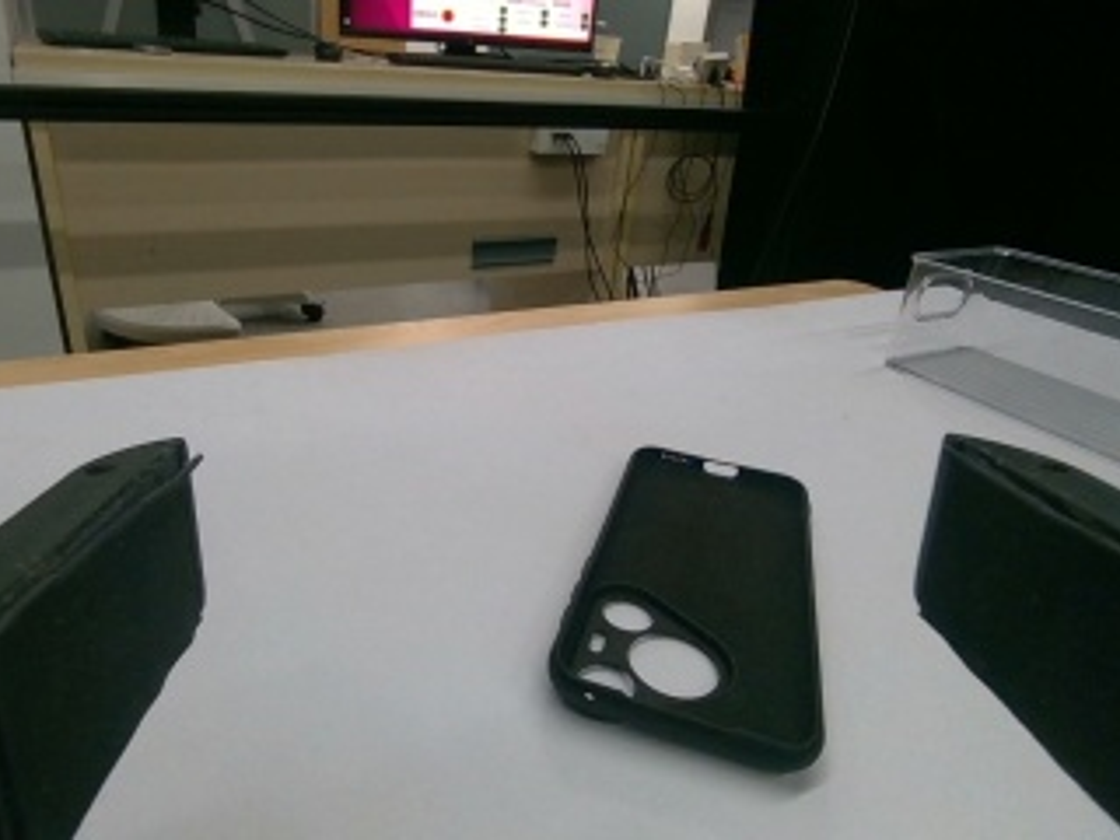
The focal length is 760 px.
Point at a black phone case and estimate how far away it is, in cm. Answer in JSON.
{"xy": [701, 558], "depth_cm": 29.4}
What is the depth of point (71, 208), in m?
1.28
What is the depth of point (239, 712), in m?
0.21
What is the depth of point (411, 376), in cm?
44.0
